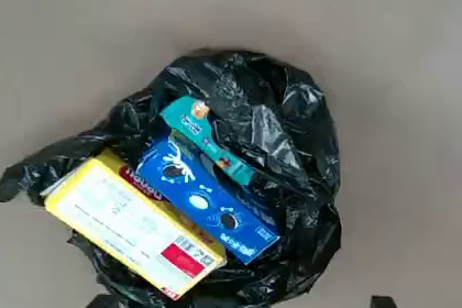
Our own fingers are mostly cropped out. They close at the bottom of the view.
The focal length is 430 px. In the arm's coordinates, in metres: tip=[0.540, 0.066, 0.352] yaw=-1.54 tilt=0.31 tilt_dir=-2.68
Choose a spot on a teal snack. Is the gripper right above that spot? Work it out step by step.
Teal snack: at (205, 140)
Going straight down, the gripper lands at: (228, 105)
Offset right in the picture: about -0.024 m
Offset up in the picture: about -0.046 m
Picture right, in the arm's axes = (cos(yaw), sin(yaw)) = (cos(-1.54), sin(-1.54)) = (0.031, -1.000)
Picture up, in the arm's axes = (-sin(yaw), cos(yaw)) = (1.000, 0.031)
Move = offset right * picture right + offset up * picture up = -0.024 * (0.031, -1.000) + (-0.046) * (1.000, 0.031) = (-0.047, 0.023) m
Goal = tip + move = (0.540, 0.066) + (-0.047, 0.023) = (0.493, 0.089) m
Length of the move = sqrt((-0.047)^2 + 0.023^2) = 0.052 m
Lined up (within 0.02 m)? 0.052 >= 0.02, so no
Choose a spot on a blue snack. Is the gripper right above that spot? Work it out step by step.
Blue snack: at (205, 199)
Going straight down, the gripper lands at: (228, 105)
Offset right in the picture: about -0.030 m
Offset up in the picture: about -0.114 m
Picture right, in the arm's axes = (cos(yaw), sin(yaw)) = (cos(-1.54), sin(-1.54)) = (0.031, -1.000)
Picture up, in the arm's axes = (-sin(yaw), cos(yaw)) = (1.000, 0.031)
Move = offset right * picture right + offset up * picture up = -0.030 * (0.031, -1.000) + (-0.114) * (1.000, 0.031) = (-0.115, 0.026) m
Goal = tip + move = (0.540, 0.066) + (-0.115, 0.026) = (0.425, 0.092) m
Length of the move = sqrt((-0.115)^2 + 0.026^2) = 0.118 m
Lined up (within 0.02 m)? 0.118 >= 0.02, so no
